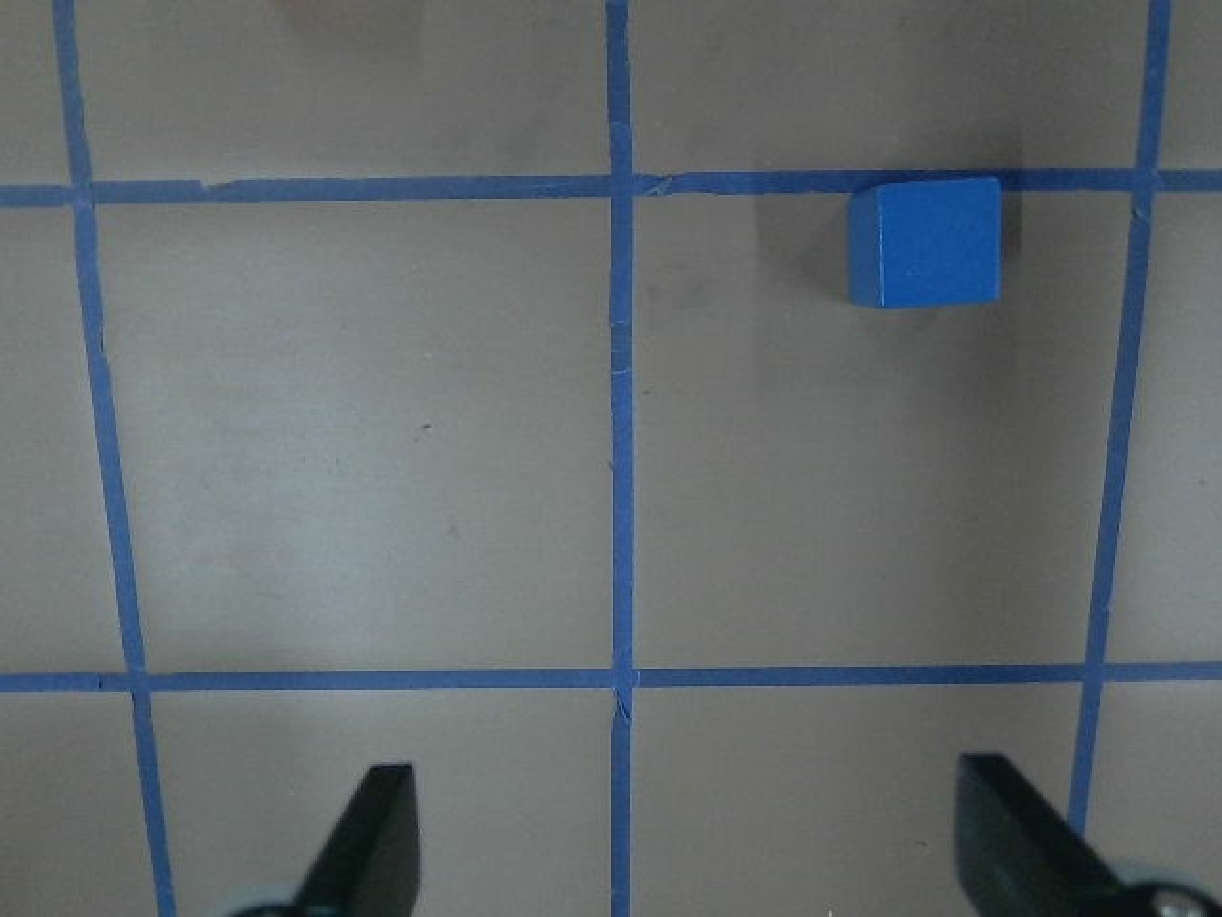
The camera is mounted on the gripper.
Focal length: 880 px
How wide is the blue block at (923, 237), so I know how far to open the claw, in mm?
=> 61
Depth reading at the blue block at (923, 237), in mm?
=> 358
